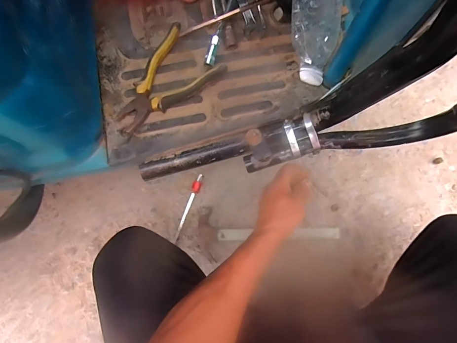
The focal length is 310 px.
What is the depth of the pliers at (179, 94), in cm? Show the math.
Edges: (177, 22), (127, 140)
Actual size across the view ≈ 21.0 cm
Size in pixels = √((177 - 127)² + (140 - 22)²) = 128 px
Depth = focal length × actual size / size in pixels = 310 × 21.0 / 128 = 50.9 cm
